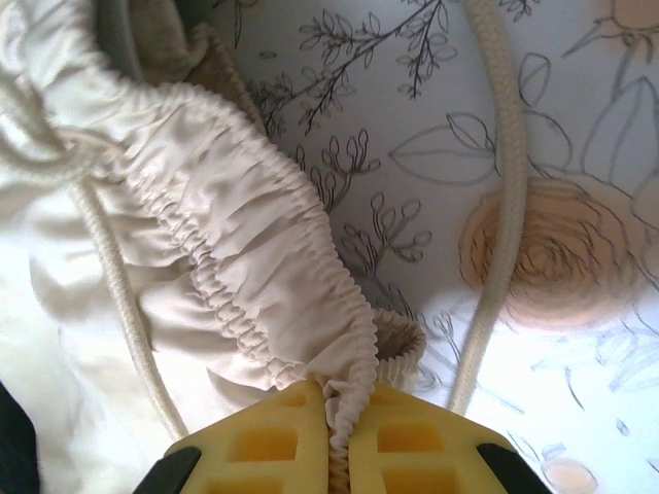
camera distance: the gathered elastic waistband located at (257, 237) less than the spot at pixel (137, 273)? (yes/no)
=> yes
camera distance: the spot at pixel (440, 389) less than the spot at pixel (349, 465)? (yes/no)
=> no
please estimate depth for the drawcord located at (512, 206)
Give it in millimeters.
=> 93mm
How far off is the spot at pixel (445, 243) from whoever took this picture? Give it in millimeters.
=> 105mm
